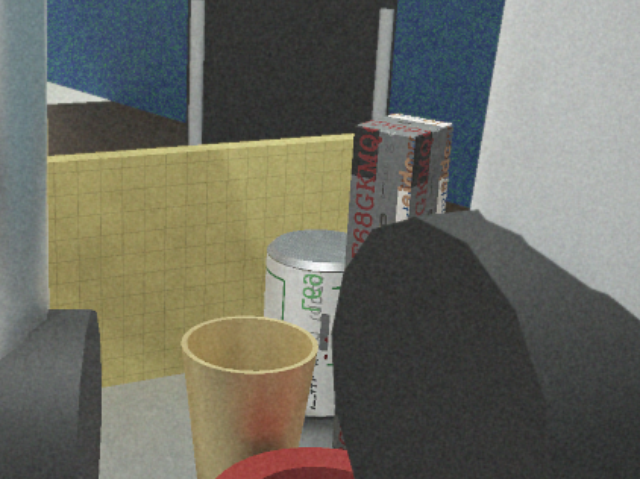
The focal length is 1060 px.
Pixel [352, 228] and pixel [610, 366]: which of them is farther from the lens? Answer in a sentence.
From the camera's viewpoint, the farther of pixel [352, 228] and pixel [610, 366] is pixel [352, 228].
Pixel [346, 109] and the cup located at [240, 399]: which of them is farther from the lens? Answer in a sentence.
From the camera's viewpoint, the farther of pixel [346, 109] and the cup located at [240, 399] is pixel [346, 109].
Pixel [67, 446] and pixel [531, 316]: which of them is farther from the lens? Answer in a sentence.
From the camera's viewpoint, the farther of pixel [67, 446] and pixel [531, 316] is pixel [67, 446].
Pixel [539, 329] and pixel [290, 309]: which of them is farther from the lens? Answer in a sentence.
From the camera's viewpoint, the farther of pixel [539, 329] and pixel [290, 309] is pixel [290, 309].
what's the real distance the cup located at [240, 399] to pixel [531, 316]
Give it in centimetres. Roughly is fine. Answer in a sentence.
The straight-line distance between the cup located at [240, 399] and pixel [531, 316] is 32 centimeters.
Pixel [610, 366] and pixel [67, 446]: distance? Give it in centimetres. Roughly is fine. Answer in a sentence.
Measured in 3D, the distance from pixel [610, 366] to pixel [67, 446] is 21 centimeters.
